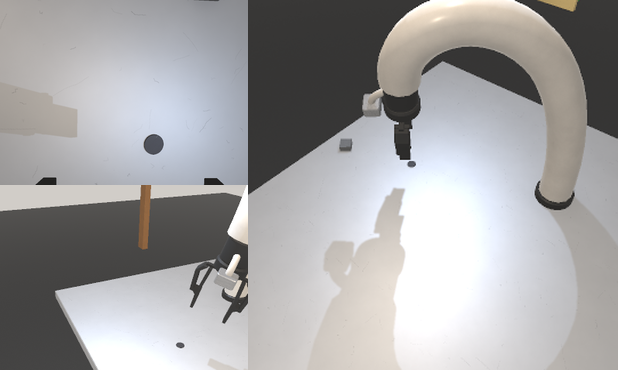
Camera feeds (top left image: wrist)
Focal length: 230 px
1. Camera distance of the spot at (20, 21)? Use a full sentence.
In camera coordinates, the spot at (20, 21) has a depth of 22.0 centimeters.
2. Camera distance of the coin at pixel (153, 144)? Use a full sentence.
In camera coordinates, the coin at pixel (153, 144) has a depth of 25.0 centimeters.
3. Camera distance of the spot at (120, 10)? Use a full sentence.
In camera coordinates, the spot at (120, 10) has a depth of 23.9 centimeters.
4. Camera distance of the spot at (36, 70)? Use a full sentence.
In camera coordinates, the spot at (36, 70) has a depth of 22.4 centimeters.
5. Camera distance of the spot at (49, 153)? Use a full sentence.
In camera coordinates, the spot at (49, 153) has a depth of 22.9 centimeters.
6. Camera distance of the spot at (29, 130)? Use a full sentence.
In camera coordinates, the spot at (29, 130) has a depth of 22.5 centimeters.
